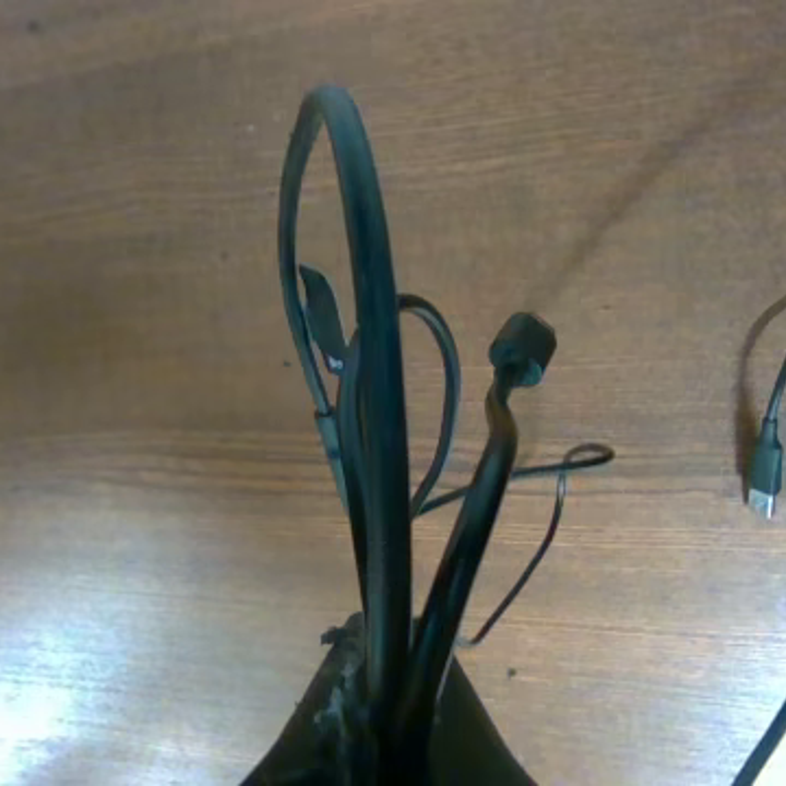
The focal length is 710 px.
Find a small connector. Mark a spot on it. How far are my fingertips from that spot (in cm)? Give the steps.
Where the fingertips would meet: pixel (398, 651), depth ≈ 9.5 cm
Small connector: pixel (767, 459), depth ≈ 34.6 cm
Forward = object depth - fingertip depth = 34.6 - 9.5 = 25.1 cm
Right of the fingertips ≈ 18.0 cm
Down from the fingertips ≈ -0.1 cm
Straight-line distance = √(forward² + right² + down²) = √(25.1² + 18.0² + (-0.1)²) = 30.9 cm
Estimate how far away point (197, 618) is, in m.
0.446
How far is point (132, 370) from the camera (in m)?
0.450
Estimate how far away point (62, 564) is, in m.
0.474
